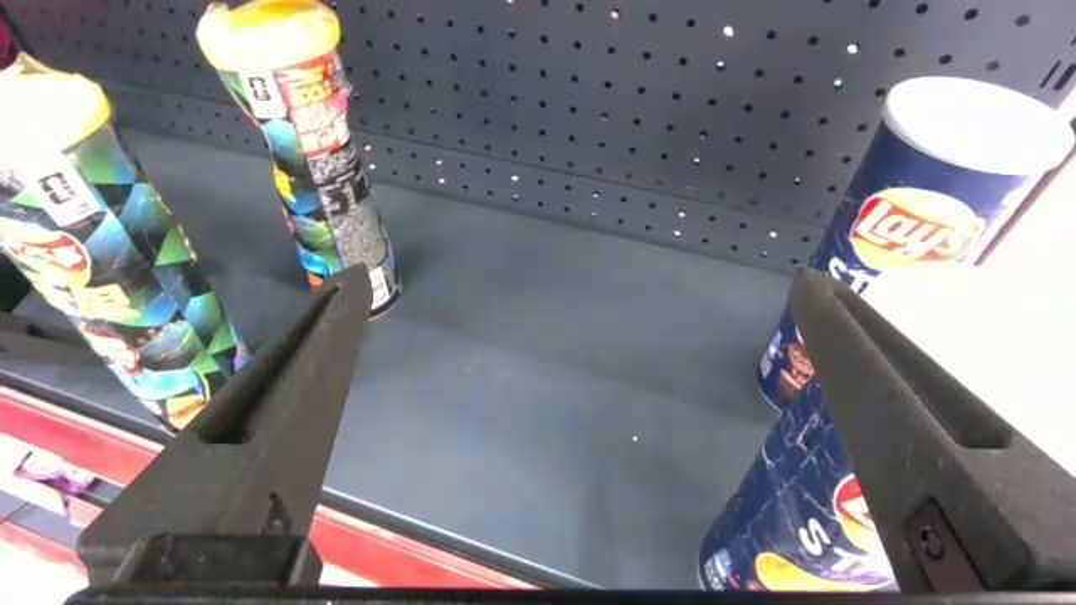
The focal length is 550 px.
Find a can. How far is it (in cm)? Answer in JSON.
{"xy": [969, 140], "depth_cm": 22.4}
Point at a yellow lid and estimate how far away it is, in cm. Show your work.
Pixel: (271, 34)
Edge pixels: (197, 38), (338, 31)
Apparent size = sqrt((338 - 197)**2 + (38 - 31)**2) = 141 px
Real size ~ 6.5 cm
Distance = focal length * real size / apparent size = 550 * 6.5 / 141 = 25.4 cm
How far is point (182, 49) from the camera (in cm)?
51.8
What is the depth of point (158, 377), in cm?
29.1
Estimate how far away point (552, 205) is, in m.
0.49
